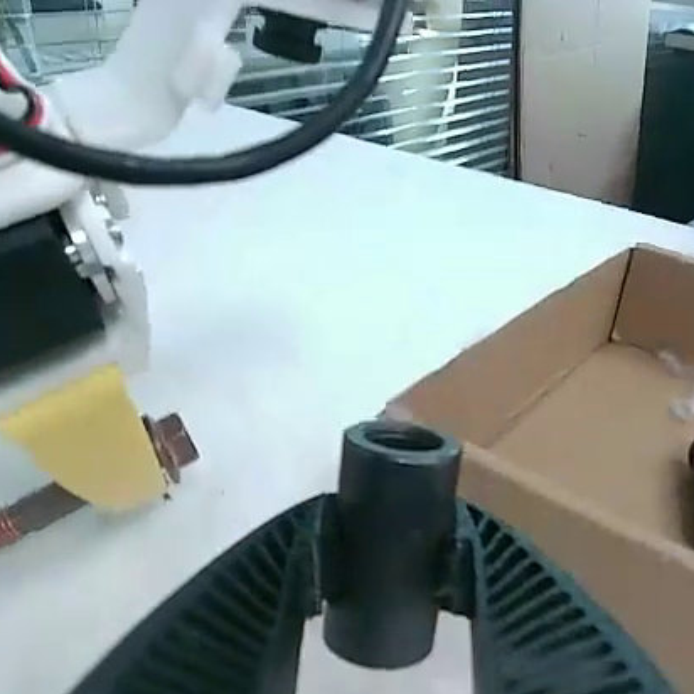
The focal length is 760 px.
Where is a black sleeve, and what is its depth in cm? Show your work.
Position in the image: (388, 590)
Endpoints: (393, 420), (393, 669)
Apparent size = 669 - 420 = 249 px
Real size: about 4.0 cm
Depth = focal length * real size / apparent size = 760 * 4.0 / 249 = 12.2 cm
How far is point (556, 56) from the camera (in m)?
1.398
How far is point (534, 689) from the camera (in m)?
0.085
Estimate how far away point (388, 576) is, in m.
0.118
